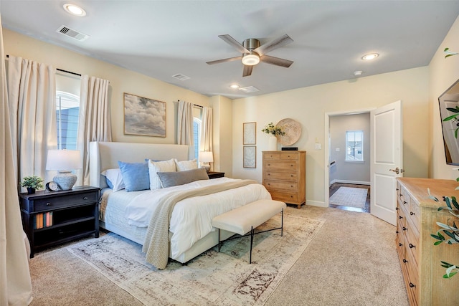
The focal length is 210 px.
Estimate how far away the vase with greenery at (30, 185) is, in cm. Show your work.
Edge pixels: (20, 185), (43, 185)
Real size ≈ 27.9 cm
Size in pixels = 43 − 20 = 23 px
Depth = focal length × real size / size in pixels = 210 × 27.9 / 23 = 254.7 cm
